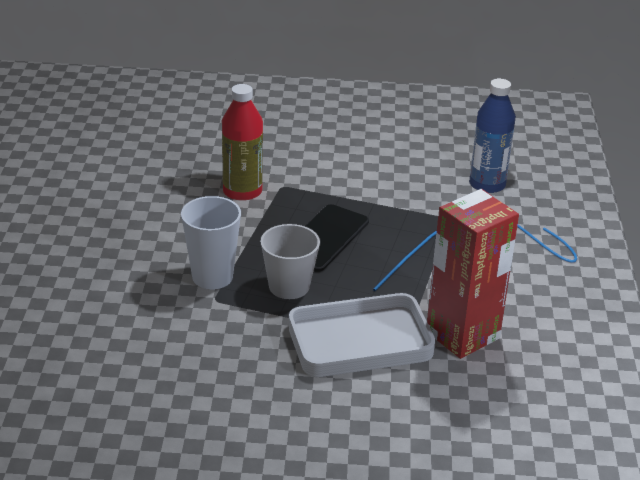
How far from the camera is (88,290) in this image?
1690 millimetres

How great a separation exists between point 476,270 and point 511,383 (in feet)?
0.525

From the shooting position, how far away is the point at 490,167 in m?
1.892

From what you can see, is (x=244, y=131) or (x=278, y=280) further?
(x=244, y=131)

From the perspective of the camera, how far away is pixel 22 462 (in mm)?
1428

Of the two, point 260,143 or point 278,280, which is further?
point 260,143

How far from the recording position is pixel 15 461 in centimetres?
142.9

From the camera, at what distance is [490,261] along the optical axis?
5.018ft

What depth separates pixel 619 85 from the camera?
12.422 feet

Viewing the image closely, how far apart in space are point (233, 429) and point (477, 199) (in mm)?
414

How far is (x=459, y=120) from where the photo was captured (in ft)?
6.881

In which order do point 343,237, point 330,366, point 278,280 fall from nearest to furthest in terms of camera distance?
1. point 330,366
2. point 278,280
3. point 343,237

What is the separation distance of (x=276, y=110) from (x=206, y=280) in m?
0.505

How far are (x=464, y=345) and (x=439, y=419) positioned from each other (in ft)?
0.403

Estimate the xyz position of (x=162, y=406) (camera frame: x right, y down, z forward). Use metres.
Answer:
(-0.193, 0.205, 1.511)

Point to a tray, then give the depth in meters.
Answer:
[360,334], 1.629 meters

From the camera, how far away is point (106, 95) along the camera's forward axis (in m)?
2.127

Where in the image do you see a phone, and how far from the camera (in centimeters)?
(335, 232), 180.5 centimeters

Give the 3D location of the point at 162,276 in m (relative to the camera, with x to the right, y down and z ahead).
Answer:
(-0.220, 0.051, 1.721)
